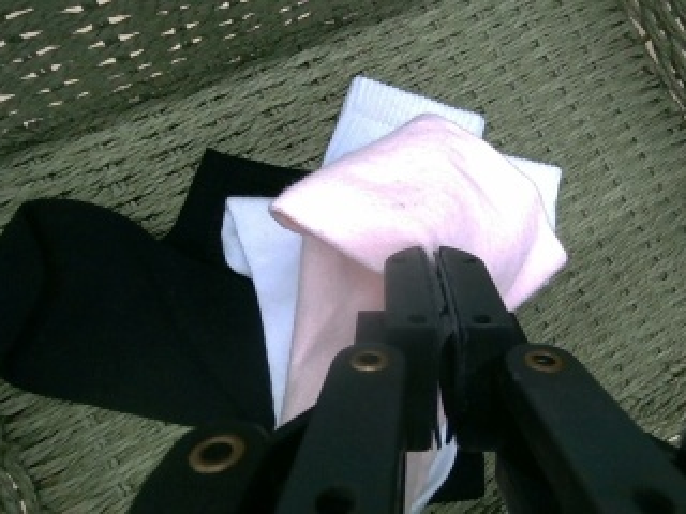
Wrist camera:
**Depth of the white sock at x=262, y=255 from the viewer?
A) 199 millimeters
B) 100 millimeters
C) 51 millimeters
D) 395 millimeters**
A

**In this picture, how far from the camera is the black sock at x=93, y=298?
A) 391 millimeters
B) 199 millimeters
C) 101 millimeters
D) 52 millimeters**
B

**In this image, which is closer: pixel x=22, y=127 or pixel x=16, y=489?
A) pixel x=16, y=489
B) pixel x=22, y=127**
A

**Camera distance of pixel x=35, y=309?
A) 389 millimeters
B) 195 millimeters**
B

